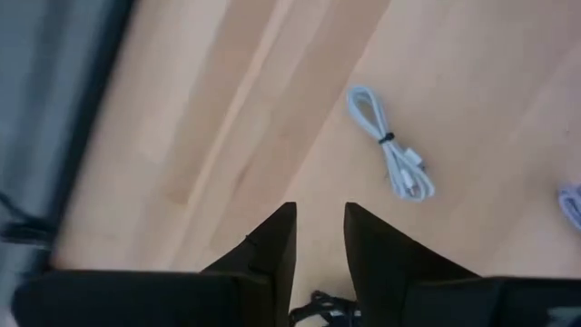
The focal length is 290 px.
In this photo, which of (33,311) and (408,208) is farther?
(408,208)

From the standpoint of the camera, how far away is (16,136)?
364 mm

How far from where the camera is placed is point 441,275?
57 millimetres

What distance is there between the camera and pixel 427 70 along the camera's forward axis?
0.256 m

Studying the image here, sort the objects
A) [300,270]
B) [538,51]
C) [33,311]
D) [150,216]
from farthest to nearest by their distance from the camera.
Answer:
[150,216]
[300,270]
[538,51]
[33,311]

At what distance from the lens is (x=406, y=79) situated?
0.261 m

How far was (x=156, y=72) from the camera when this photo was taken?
0.326 meters

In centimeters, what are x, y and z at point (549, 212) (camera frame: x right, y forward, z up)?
(21.6, 24.5, -3.9)

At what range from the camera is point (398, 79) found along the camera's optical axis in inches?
10.34

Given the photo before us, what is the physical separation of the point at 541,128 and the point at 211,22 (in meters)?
0.317

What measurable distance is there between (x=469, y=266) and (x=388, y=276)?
0.832 feet

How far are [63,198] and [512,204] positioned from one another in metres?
0.509

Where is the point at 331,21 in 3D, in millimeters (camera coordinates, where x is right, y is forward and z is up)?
(36, 271, 134)

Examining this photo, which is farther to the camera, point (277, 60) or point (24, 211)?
point (24, 211)

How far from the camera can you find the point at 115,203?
365mm

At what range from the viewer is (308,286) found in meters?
0.310

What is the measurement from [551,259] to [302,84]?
26.7 cm
